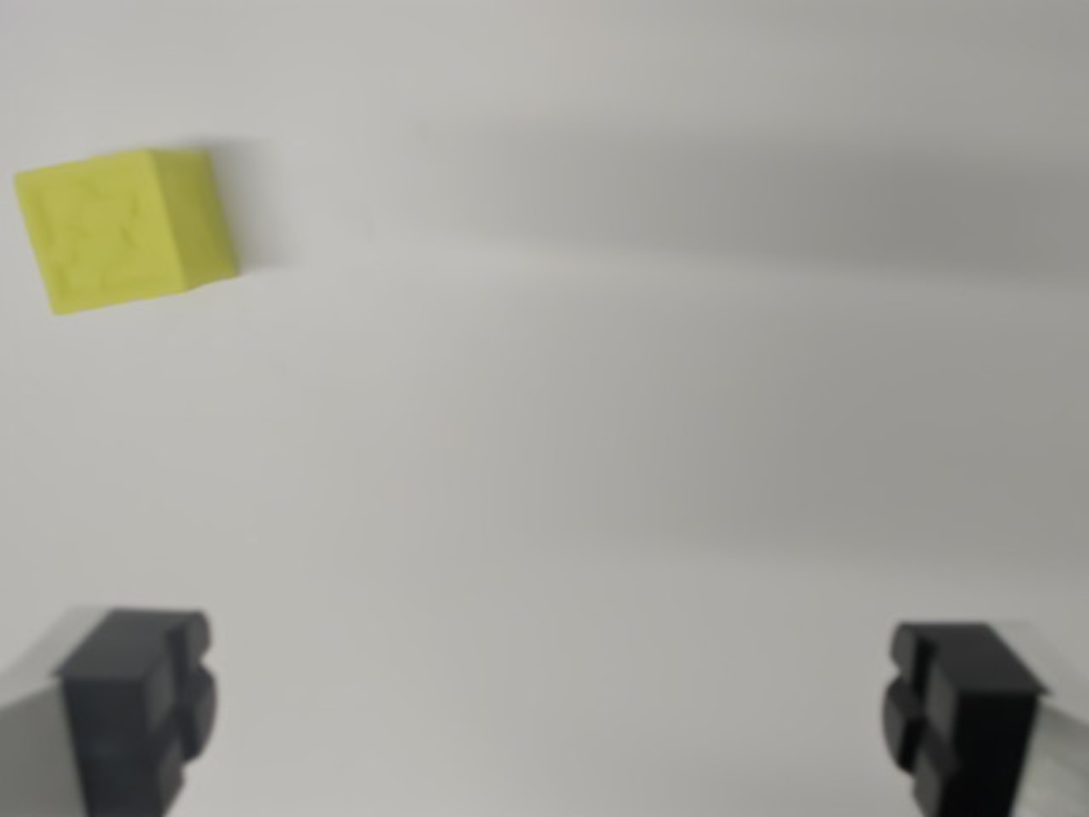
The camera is 37.8 centimeters above the table.
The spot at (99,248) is 5.1 centimeters above the table.
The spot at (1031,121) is 0.0 centimeters above the table.
